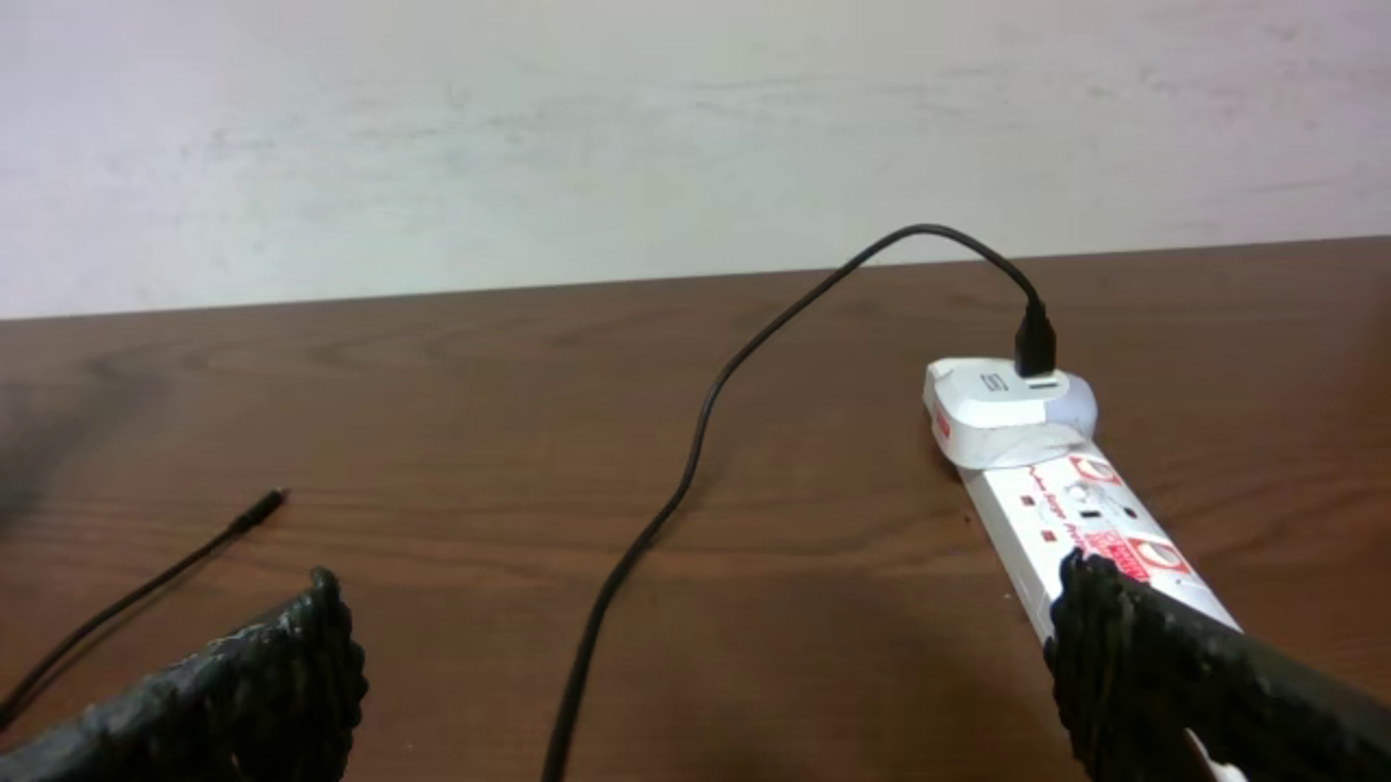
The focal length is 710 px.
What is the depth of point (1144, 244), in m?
0.572
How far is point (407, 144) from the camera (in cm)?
55.9
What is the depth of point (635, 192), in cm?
56.9
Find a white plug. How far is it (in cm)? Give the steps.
Position in the image: (1011, 420)
Endpoints: (1010, 361), (1010, 465)
Apparent size = 465 - 361 = 104 px
Physical size ~ 5.1 cm
Depth = focal length * physical size / apparent size = 710 * 5.1 / 104 = 34.8 cm
